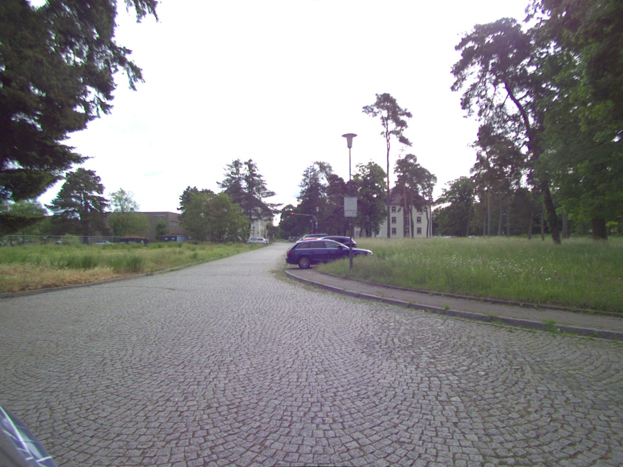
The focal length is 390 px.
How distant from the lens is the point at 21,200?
513 inches

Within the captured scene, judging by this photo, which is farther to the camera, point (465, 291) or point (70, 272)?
point (70, 272)

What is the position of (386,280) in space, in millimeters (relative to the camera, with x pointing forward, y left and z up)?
(12376, -2409, -1444)

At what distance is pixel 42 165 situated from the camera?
13.5 meters

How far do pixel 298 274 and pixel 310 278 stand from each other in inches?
73.5

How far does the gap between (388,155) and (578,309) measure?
51137mm

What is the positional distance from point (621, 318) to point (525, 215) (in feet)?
92.6

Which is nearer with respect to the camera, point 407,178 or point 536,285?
point 536,285

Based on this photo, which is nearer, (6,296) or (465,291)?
(465,291)

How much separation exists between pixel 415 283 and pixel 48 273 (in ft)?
46.1

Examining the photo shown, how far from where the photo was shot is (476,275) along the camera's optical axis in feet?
36.1

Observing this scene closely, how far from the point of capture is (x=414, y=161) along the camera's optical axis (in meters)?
79.2

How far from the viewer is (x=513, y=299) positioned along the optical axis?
8.65 m

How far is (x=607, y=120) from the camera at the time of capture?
264 inches

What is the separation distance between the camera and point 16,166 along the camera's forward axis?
537 inches

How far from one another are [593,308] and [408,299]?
3.89 metres

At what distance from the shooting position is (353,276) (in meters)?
13.9

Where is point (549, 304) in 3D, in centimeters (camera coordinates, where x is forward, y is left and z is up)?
(804, -501, -146)

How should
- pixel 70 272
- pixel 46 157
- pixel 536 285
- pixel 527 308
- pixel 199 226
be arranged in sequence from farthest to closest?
pixel 199 226 > pixel 70 272 > pixel 46 157 > pixel 536 285 > pixel 527 308

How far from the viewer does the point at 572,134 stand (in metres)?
17.6

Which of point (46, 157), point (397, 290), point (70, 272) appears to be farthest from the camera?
point (70, 272)

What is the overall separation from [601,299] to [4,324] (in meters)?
11.9

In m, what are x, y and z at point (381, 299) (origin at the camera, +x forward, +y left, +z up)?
(9.98, -1.82, -1.64)
